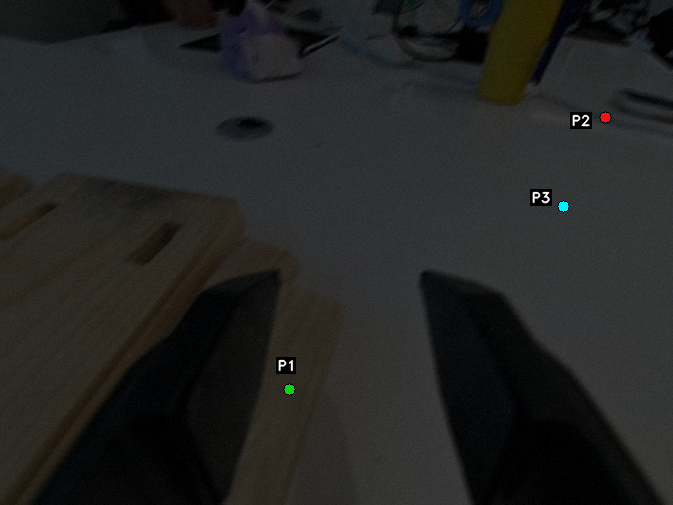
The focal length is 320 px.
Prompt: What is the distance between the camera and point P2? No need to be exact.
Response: 43 cm

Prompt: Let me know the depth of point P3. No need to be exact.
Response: 27 cm

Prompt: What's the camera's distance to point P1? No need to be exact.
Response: 13 cm

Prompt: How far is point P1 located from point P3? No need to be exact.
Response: 27 cm

